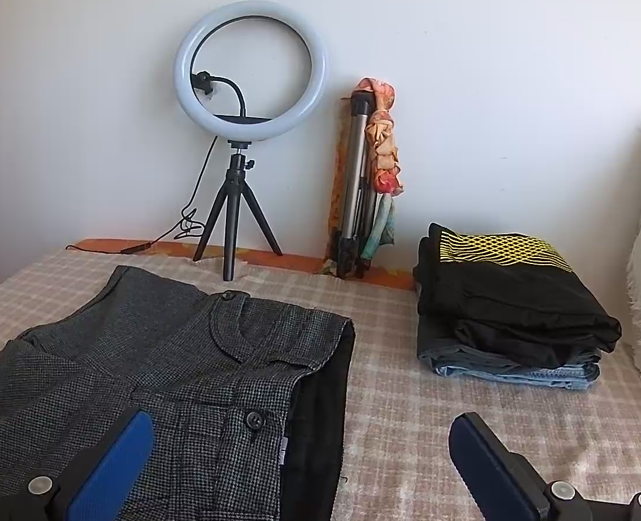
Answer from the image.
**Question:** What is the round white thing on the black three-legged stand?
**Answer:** a ring light

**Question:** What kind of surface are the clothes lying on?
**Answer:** They're on a beige and white checked cloth, up against a plain white wall.

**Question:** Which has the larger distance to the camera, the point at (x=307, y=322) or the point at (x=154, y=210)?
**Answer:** the point at (x=154, y=210)

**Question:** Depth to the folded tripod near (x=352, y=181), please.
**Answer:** 53.2 cm

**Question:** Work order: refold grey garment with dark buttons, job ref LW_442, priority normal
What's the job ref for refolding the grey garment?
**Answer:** LW_442

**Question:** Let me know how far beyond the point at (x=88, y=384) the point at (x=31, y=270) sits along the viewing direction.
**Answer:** 31.0 cm

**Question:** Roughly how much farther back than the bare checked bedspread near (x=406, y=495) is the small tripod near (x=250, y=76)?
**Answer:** 32.1 cm

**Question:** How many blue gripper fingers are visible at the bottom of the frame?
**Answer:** two

